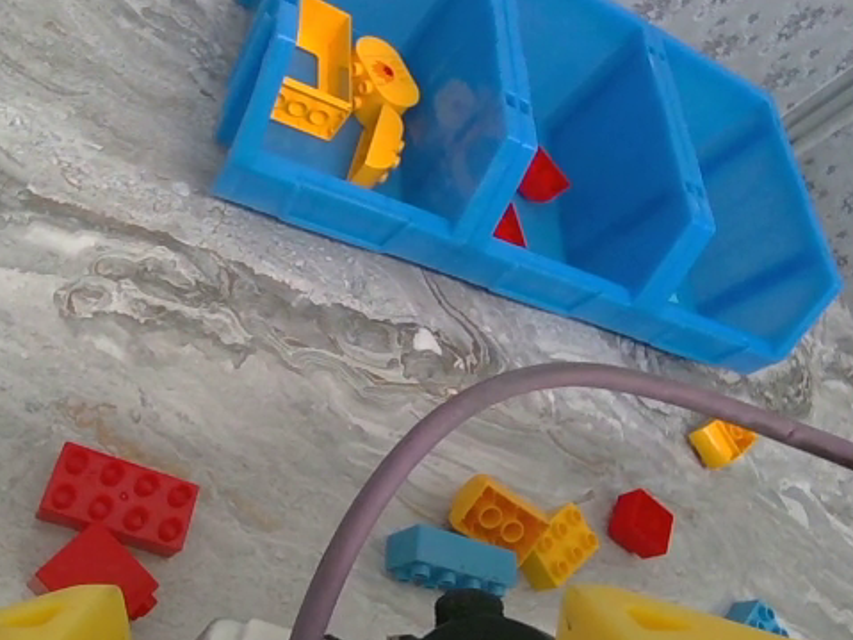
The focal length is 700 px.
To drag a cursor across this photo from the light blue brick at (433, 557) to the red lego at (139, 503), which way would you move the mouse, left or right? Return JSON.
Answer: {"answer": "left"}
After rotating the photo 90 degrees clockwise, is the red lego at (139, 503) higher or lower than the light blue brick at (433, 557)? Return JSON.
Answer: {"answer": "higher"}
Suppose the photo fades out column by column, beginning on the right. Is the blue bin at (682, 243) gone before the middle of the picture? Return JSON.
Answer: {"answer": "yes"}
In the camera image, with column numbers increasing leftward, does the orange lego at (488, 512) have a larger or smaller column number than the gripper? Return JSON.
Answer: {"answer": "smaller"}
